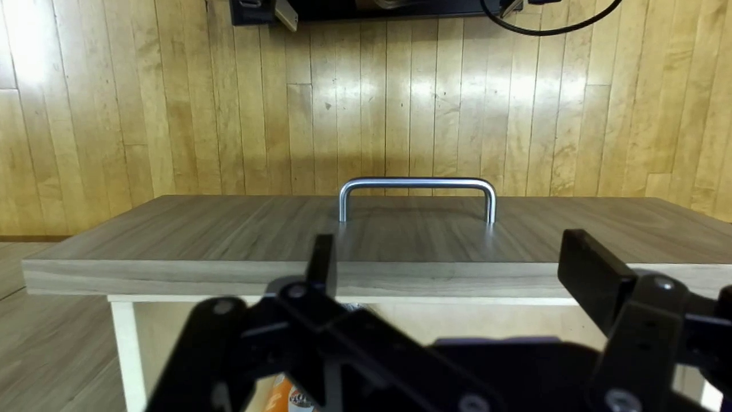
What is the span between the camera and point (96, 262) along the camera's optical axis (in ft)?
0.708

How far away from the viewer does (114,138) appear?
40.28 inches

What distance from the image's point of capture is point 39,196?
105.2 centimetres

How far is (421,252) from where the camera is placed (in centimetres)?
22.9

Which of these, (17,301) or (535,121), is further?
(535,121)

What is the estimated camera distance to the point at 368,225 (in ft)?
0.894

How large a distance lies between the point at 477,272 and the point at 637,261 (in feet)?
0.274

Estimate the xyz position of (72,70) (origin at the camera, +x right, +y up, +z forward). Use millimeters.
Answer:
(-699, 321, 991)

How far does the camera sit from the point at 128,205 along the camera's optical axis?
1.056 meters

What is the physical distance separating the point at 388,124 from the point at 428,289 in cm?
82.4

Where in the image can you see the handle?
[417, 182]

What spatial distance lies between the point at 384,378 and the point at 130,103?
3.686ft

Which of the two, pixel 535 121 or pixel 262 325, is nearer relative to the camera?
pixel 262 325

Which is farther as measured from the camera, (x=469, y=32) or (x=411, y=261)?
(x=469, y=32)

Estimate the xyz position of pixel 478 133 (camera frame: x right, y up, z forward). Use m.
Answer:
(0.263, 0.175, 1.008)

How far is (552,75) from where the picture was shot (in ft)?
3.184

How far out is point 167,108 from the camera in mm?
1006

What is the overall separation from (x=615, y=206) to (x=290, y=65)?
820 mm
